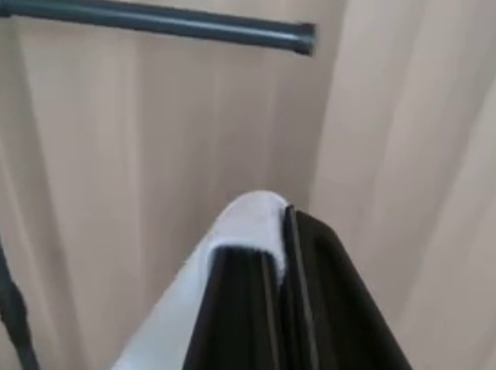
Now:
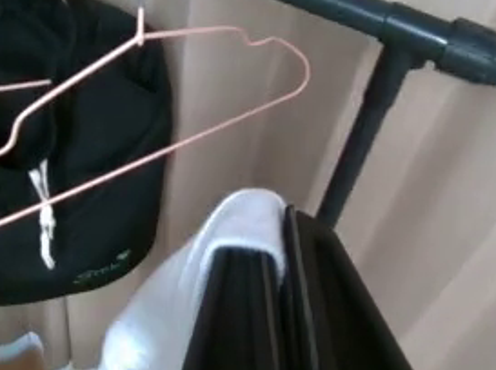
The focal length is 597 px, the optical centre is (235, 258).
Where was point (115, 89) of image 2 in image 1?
out of view
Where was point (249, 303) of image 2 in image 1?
on the gripper
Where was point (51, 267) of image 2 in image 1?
out of view
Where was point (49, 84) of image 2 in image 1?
out of view
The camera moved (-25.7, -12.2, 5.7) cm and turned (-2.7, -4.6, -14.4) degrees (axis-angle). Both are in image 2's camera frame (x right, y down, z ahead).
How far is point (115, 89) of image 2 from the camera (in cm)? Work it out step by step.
In image 1: out of view, so can't triangulate
Estimated depth ≈ 63.4 cm
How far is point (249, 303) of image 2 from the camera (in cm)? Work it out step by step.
In image 1: it moves with the camera, so can't triangulate
Estimated depth ≈ 10.9 cm
